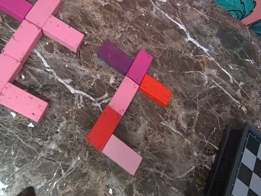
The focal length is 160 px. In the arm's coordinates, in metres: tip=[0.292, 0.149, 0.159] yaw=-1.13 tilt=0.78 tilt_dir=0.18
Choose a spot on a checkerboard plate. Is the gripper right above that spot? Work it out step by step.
Checkerboard plate: pixel (259, 179)
Spot straight below the gripper: (84, 170)
Error right in the image ≈ 0.304 m
Error up in the image ≈ -0.015 m
Image right, in the arm's axes = (cos(yaw), sin(yaw)) = (cos(-1.13), sin(-1.13)) = (0.427, -0.904)
Image up, in the arm's axes = (-sin(yaw), cos(yaw)) = (0.904, 0.427)
Move = error right · image right + error up · image up = 0.304 · (0.427, -0.904) + (-0.015) · (0.904, 0.427) = (0.116, -0.281) m
New position = tip + move = (0.292, 0.149) + (0.116, -0.281) = (0.408, -0.132) m
Length of the move = √(0.116² + (-0.281)²) = 0.304 m
Lined up (within 0.02 m)? 0.304 ≥ 0.02, so no
